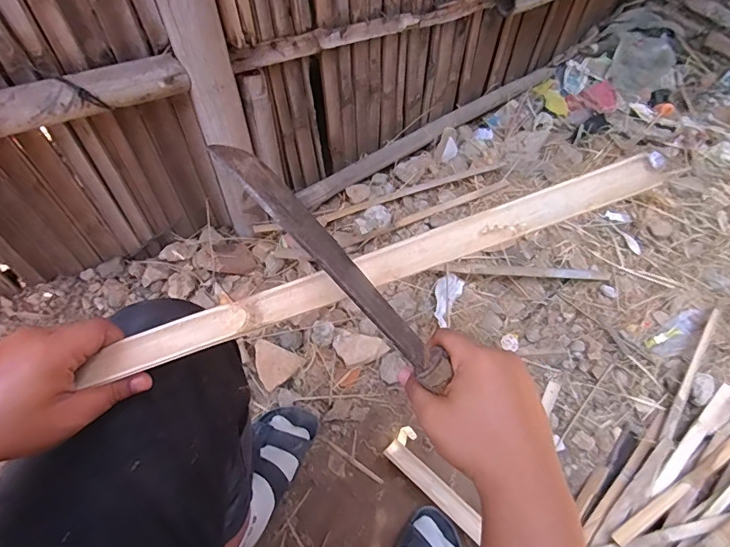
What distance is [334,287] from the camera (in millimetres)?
352

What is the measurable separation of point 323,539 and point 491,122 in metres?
1.10

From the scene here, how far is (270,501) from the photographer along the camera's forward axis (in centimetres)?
68.6

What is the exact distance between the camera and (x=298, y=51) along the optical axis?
803 mm

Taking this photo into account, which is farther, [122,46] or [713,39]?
[713,39]

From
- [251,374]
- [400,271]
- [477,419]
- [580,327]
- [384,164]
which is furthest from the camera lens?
[384,164]

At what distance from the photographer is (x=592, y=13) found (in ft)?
4.58

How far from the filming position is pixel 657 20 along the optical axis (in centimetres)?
143.5

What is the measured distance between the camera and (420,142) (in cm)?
114.9

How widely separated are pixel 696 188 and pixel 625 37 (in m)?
0.58

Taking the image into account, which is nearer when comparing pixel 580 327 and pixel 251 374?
pixel 251 374

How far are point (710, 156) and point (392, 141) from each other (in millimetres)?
865

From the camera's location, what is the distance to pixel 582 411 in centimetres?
85.4

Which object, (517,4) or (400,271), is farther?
(517,4)

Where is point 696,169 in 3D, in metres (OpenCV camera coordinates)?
(0.868, -0.272, 1.196)

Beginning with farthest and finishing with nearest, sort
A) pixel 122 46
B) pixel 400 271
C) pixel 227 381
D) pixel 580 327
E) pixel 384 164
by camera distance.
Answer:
pixel 384 164 → pixel 580 327 → pixel 122 46 → pixel 227 381 → pixel 400 271

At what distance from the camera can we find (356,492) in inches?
30.36

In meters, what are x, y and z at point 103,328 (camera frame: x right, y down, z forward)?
(-0.201, 0.042, 0.351)

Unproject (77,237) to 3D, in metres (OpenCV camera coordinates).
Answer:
(-0.526, -0.067, 0.837)

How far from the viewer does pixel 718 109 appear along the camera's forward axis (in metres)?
1.33

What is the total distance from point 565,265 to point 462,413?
31.70 inches

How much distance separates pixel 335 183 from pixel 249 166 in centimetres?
72.5

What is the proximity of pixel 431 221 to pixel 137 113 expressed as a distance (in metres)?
0.64
